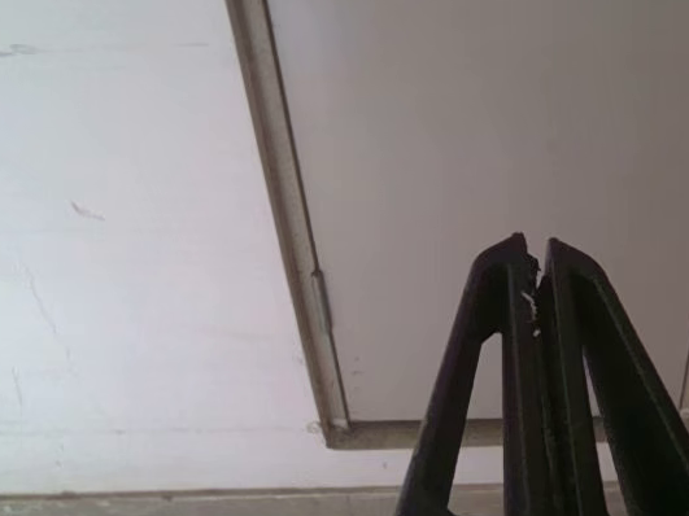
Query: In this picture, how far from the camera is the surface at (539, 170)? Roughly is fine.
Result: Around 99 cm.
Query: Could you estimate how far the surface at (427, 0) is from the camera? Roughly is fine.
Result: 89 cm, roughly.
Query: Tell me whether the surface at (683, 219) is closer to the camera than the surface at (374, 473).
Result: yes
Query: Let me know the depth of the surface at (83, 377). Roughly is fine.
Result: I'd estimate 126 cm.
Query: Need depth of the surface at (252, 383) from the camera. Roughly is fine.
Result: Looks like 123 cm.
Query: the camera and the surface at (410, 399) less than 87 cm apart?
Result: no
